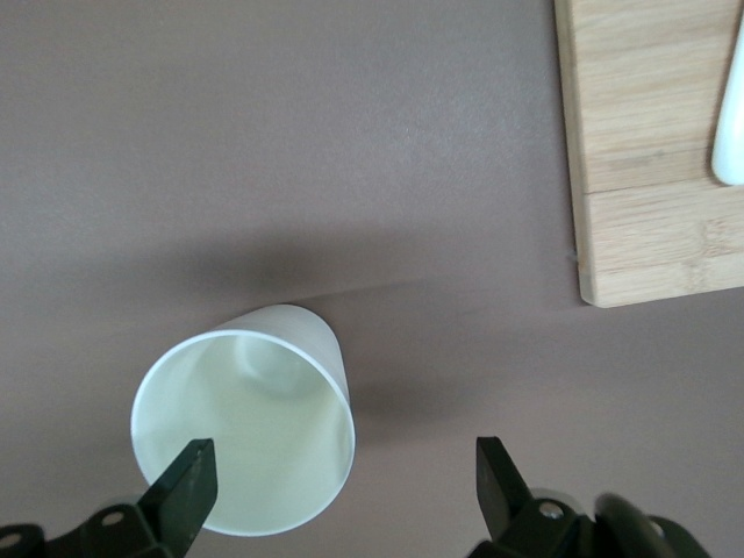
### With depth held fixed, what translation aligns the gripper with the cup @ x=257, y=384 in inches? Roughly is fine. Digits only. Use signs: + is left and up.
[2, 0]

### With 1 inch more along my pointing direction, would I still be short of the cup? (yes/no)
yes

